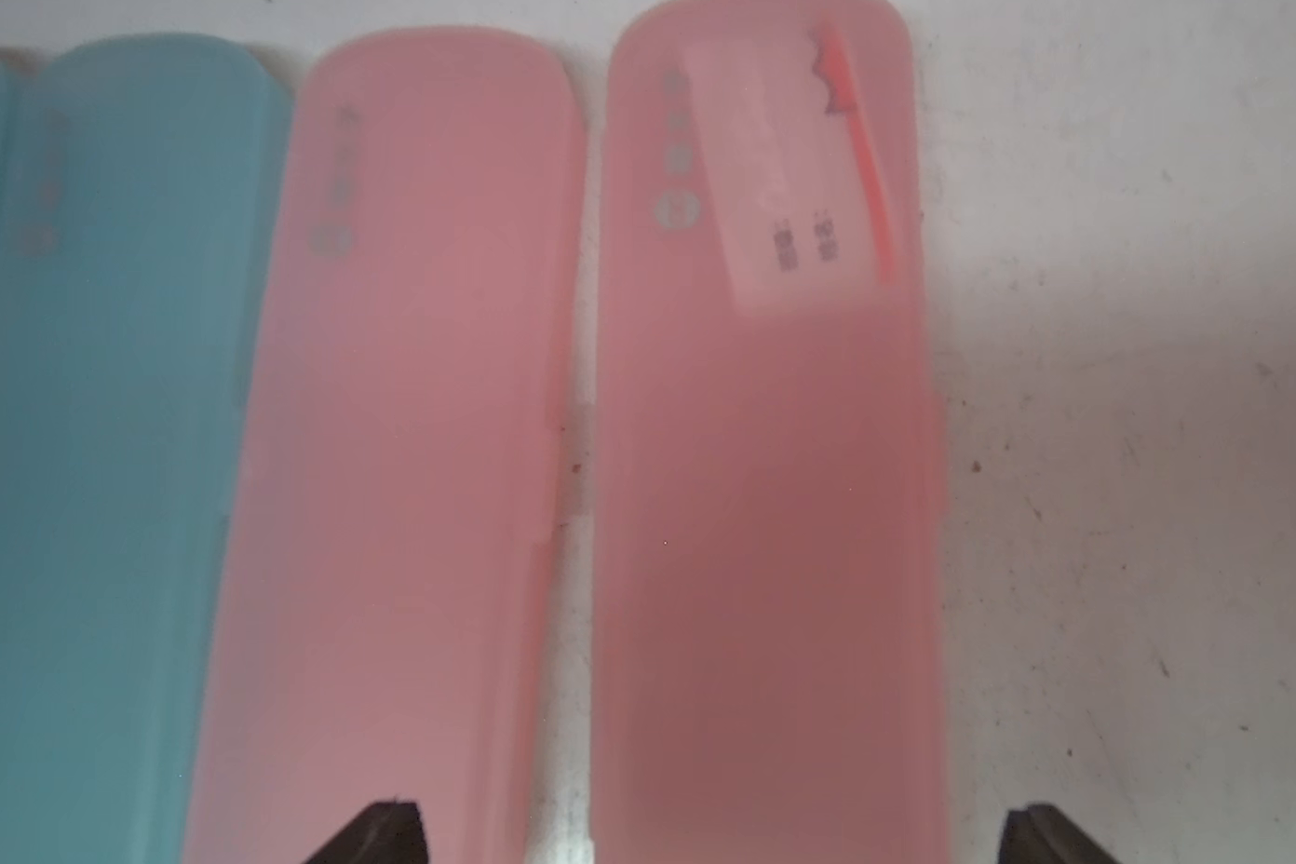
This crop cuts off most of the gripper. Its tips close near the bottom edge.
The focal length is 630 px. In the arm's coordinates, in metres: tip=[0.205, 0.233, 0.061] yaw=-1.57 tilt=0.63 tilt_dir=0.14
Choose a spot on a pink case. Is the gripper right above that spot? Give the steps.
Pink case: at (389, 559)
Going straight down, the gripper lands at: (745, 762)
Offset right in the picture ≈ -0.085 m
Offset up in the picture ≈ 0.041 m
Picture right, in the arm's axes = (cos(yaw), sin(yaw)) = (cos(-1.57), sin(-1.57)) = (0.001, -1.000)
Picture up, in the arm's axes = (-sin(yaw), cos(yaw)) = (1.000, 0.001)
Move = offset right · picture right + offset up · picture up = -0.085 · (0.001, -1.000) + 0.041 · (1.000, 0.001) = (0.041, 0.085) m
Goal = tip + move = (0.205, 0.233) + (0.041, 0.085) = (0.246, 0.318) m
Distance to move = √(0.041² + 0.085²) = 0.094 m
Lined up (within 0.02 m)? 0.094 ≥ 0.02, so no
